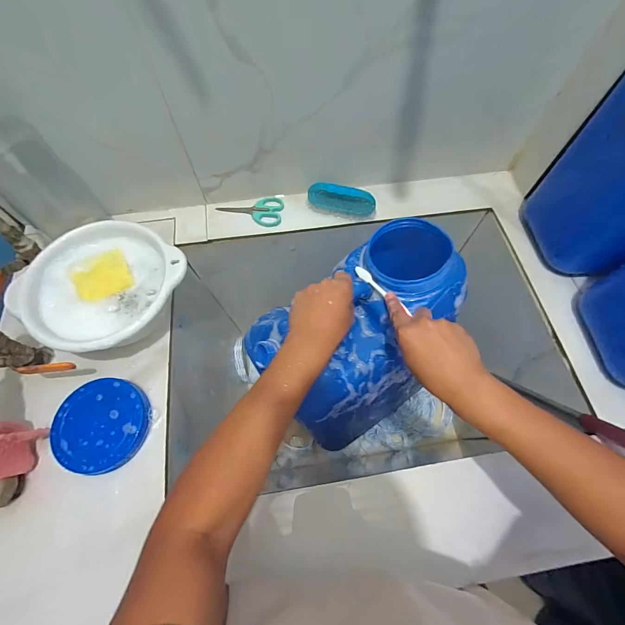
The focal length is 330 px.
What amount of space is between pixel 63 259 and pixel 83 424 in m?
0.245

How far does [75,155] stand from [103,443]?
40.9 centimetres

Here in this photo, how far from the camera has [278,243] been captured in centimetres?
63.3

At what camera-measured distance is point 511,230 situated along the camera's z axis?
23.31 inches

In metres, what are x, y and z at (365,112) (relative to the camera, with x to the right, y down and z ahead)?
(0.101, -0.382, 0.626)

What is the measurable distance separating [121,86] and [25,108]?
122mm

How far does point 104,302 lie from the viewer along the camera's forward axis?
472 millimetres

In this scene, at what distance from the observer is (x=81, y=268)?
1.612ft

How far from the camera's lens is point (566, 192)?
0.487 metres

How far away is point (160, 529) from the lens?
259 mm

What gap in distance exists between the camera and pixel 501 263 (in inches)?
23.29

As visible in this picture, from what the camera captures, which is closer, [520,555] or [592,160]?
[520,555]

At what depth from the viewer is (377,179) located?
27.18 inches

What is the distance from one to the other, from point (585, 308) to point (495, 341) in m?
0.158

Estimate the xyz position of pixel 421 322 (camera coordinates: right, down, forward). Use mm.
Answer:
(119, 11, 357)

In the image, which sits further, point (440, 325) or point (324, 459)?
point (324, 459)

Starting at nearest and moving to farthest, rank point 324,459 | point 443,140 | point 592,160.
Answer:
point 592,160
point 443,140
point 324,459

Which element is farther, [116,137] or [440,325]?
[116,137]

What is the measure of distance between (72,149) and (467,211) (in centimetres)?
65.7

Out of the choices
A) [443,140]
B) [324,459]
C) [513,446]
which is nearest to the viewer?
[513,446]

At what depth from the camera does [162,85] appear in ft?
1.437

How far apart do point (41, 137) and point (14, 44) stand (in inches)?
3.89

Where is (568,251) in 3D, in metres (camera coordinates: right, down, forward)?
(0.392, -0.094, 0.502)
